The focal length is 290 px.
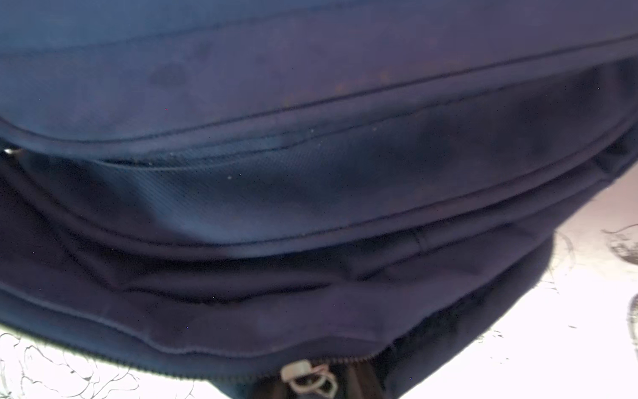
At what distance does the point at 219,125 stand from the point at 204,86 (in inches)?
0.41

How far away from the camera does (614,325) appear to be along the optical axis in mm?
173

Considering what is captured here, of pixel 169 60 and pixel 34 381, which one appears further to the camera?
pixel 34 381

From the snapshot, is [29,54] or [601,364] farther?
[601,364]

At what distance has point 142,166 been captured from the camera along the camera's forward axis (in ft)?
0.279

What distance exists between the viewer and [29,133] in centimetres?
7.9

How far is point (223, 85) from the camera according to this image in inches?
3.05

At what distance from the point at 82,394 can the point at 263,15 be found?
25.1 cm

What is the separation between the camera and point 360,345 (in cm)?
8.7

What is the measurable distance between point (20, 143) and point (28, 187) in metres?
0.014

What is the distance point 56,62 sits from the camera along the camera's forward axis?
76 mm

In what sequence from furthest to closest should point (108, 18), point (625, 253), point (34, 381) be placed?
1. point (34, 381)
2. point (625, 253)
3. point (108, 18)

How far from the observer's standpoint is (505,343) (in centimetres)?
17.6

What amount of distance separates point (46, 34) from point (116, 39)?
0.019 m

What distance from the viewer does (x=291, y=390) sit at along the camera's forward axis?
3.21 inches

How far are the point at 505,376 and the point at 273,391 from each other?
0.562ft

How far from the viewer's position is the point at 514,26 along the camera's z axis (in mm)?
84

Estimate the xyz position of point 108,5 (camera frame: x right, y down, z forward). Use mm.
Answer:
(-57, -49, 75)

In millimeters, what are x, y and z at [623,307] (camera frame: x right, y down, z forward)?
(176, 58, 172)

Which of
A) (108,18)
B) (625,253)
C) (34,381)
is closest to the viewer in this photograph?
(108,18)

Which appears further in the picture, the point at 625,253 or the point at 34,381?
the point at 34,381

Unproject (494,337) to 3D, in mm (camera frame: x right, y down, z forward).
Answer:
(105, 77, 176)

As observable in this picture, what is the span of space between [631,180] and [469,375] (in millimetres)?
140
